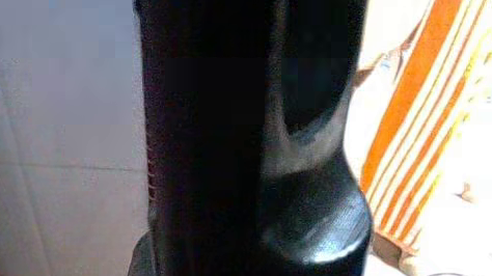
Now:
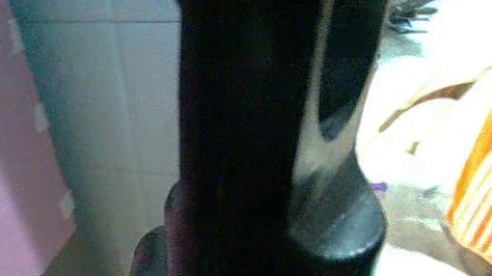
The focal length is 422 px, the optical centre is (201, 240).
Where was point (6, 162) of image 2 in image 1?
out of view
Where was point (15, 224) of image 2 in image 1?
out of view
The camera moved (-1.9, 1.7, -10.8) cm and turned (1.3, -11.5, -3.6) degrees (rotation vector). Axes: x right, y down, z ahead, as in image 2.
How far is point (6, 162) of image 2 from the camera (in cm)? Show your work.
Match in image 1: out of view, so can't triangulate
Estimated depth ≈ 52.3 cm
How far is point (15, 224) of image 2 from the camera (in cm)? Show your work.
Match in image 1: out of view, so can't triangulate
Estimated depth ≈ 54.7 cm
